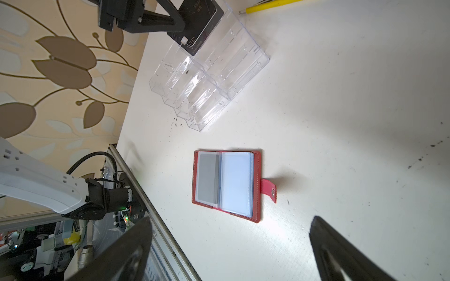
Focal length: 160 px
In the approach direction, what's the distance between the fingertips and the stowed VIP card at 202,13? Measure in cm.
about 23.0 cm
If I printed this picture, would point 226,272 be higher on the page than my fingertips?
nope
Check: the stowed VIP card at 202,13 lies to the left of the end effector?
yep
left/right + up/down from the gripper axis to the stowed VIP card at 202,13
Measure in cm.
4.2 cm to the left / 13.9 cm up
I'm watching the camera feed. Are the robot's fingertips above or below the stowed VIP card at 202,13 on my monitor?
below
